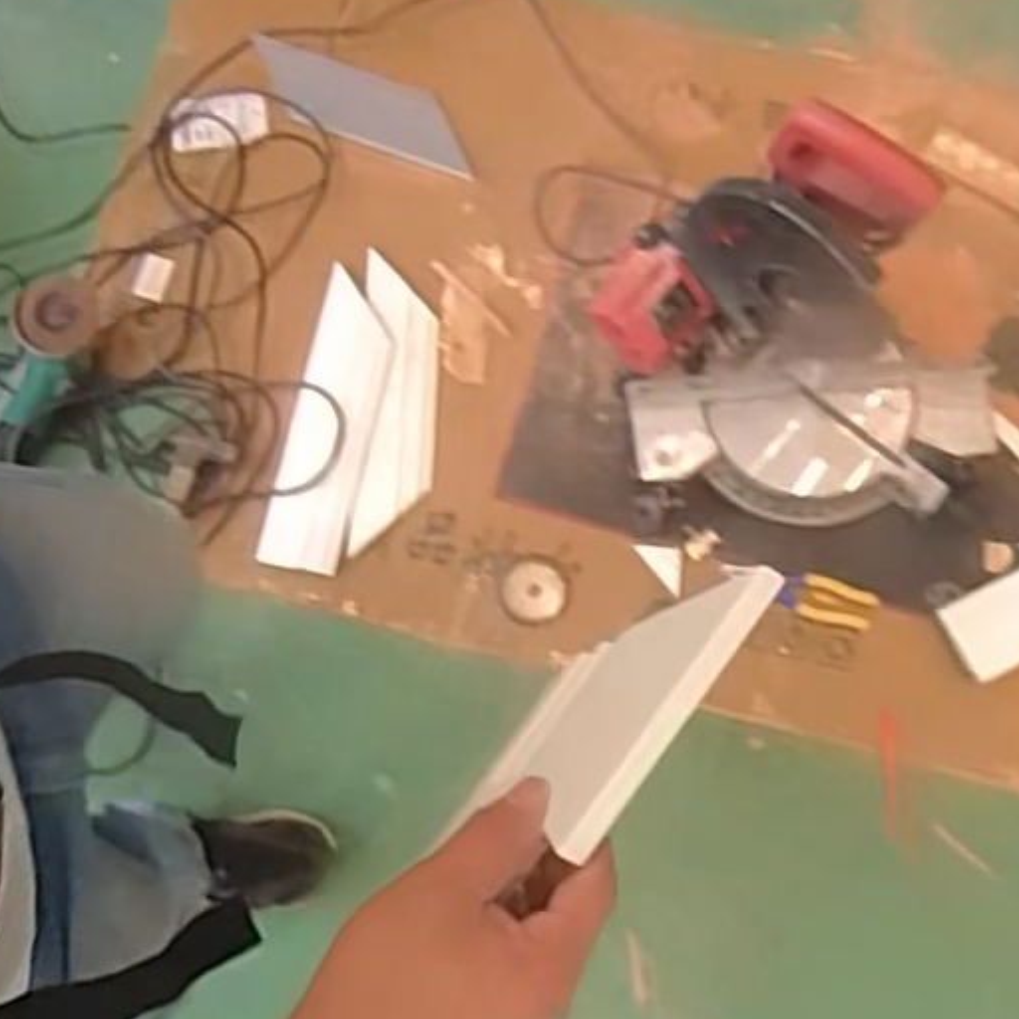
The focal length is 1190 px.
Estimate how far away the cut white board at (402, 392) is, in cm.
158.6
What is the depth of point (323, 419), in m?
1.565
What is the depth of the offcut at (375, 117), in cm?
168.6
